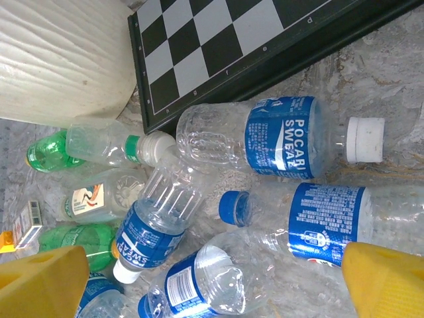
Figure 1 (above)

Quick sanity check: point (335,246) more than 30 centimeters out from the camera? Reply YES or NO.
NO.

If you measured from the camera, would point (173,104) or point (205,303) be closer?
Point (205,303).

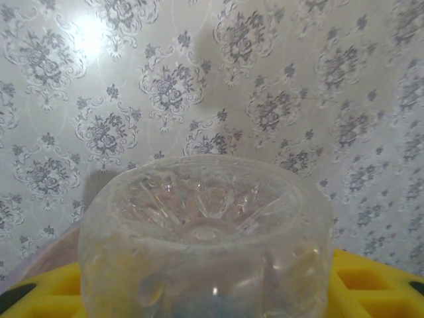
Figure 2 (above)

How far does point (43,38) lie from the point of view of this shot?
22.5 centimeters.

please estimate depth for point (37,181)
29.0 centimeters.

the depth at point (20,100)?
24.6 centimeters.

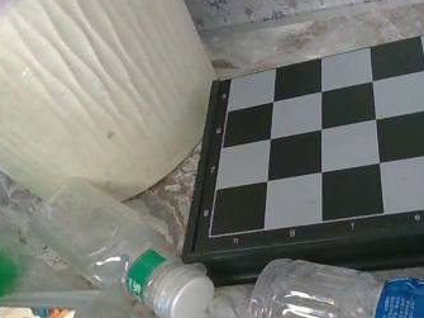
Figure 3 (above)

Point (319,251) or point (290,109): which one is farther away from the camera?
Point (290,109).

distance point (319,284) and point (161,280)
11.2 centimeters.

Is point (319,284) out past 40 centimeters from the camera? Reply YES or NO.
NO.

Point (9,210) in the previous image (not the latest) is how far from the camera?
30.2 centimeters.

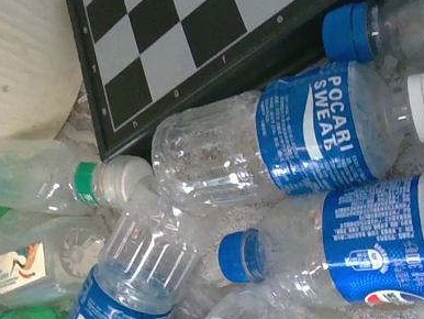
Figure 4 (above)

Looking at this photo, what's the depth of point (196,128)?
24.2 centimeters.

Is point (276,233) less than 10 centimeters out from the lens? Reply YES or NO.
NO.

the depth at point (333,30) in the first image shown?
20.2 centimeters.

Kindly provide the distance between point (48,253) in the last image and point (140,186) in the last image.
9.8 centimeters.

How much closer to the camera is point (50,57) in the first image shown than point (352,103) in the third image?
7.2 centimeters.

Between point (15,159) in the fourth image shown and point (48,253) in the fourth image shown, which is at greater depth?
Point (15,159) in the fourth image shown.

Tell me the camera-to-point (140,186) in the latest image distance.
26.6 centimeters.

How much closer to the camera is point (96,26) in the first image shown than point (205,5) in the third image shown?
27.0 centimeters.

